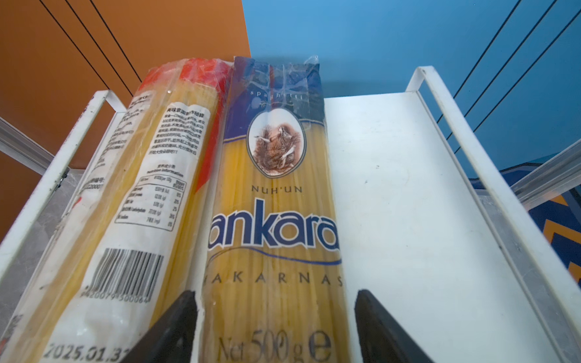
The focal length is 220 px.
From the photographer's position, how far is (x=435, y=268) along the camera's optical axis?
134 millimetres

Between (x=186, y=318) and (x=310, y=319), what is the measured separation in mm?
49

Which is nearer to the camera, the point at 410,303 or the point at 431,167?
the point at 410,303

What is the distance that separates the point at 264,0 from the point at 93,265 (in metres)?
0.30

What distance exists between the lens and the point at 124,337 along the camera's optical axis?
9.2cm

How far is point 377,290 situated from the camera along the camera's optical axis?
0.424 ft

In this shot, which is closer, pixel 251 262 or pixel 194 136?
pixel 251 262

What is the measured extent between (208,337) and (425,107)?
0.731 feet

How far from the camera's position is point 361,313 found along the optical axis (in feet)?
0.30

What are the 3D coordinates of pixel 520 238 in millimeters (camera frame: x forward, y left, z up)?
(120, -117, -27)

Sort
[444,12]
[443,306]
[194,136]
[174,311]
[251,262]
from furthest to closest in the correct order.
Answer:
[444,12] → [194,136] → [443,306] → [251,262] → [174,311]

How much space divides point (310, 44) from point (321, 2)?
0.05 metres

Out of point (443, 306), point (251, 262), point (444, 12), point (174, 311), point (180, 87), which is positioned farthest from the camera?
point (444, 12)

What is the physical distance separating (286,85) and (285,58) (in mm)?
178

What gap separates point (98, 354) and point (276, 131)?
133 millimetres

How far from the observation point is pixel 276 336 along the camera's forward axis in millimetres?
91

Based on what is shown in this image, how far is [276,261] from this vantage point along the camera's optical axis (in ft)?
0.34

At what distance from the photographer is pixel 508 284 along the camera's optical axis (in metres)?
0.13

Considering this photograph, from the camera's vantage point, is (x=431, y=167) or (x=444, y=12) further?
(x=444, y=12)

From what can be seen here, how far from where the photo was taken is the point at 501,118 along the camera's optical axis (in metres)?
0.40

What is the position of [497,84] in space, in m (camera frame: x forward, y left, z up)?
(0.344, -0.308, 0.136)

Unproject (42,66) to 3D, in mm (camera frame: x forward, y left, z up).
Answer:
(351, 425, 185)

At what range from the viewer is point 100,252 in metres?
0.10
